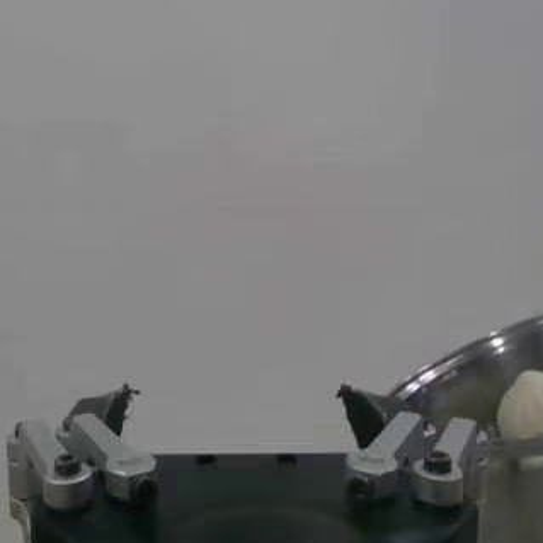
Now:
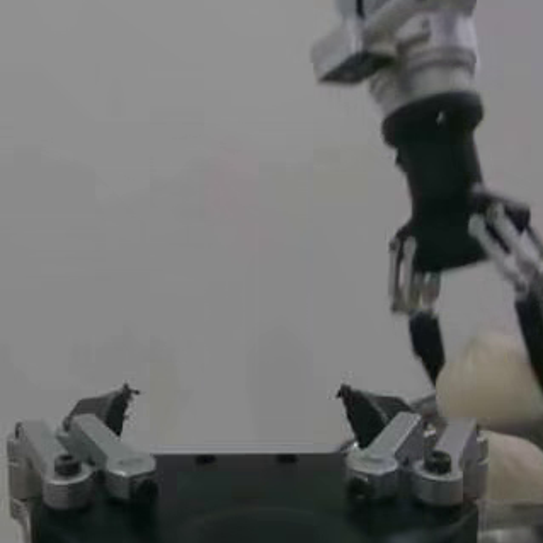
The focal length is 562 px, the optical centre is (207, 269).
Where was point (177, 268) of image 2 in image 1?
[218, 228]
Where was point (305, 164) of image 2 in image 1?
[340, 119]
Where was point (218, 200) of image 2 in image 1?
[255, 159]
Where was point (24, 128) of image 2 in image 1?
[62, 98]
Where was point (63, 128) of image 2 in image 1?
[99, 96]
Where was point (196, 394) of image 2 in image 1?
[242, 350]
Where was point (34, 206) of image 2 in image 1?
[76, 175]
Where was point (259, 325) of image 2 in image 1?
[300, 282]
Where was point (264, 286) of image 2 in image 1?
[304, 243]
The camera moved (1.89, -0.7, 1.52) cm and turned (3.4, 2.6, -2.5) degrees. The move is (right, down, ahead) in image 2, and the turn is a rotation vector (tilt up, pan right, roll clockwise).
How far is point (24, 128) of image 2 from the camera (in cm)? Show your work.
Same point in image 1: (62, 98)
Lens distortion: small
With the camera's turn undone = (62, 98) rotated by (-3.4, -2.6, 2.5) degrees = (44, 125)
Shift in x = 44 - 24 = 20 px
Pixels from centre = 44 - 207 = -163 px
Depth = (focal length * move right - pixels from centre * move ahead) / shift = (562 * 1.89 - (-163) * 1.52) / 20 = (1062.18 - (-247.76)) / 20 = 1309.94 / 20 = 65.5 cm
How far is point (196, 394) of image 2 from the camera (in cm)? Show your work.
Same point in image 1: (242, 350)
Lens distortion: small
With the camera's turn undone = (242, 350) rotated by (-3.4, -2.6, 2.5) degrees = (212, 385)
Shift in x = 212 - 196 = 16 px
Pixels from centre = 212 - 207 = 5 px
Depth = (focal length * move right - pixels from centre * move ahead) / shift = (562 * 1.89 - 5 * 1.52) / 16 = (1062.18 - 7.6) / 16 = 1054.58 / 16 = 65.9 cm
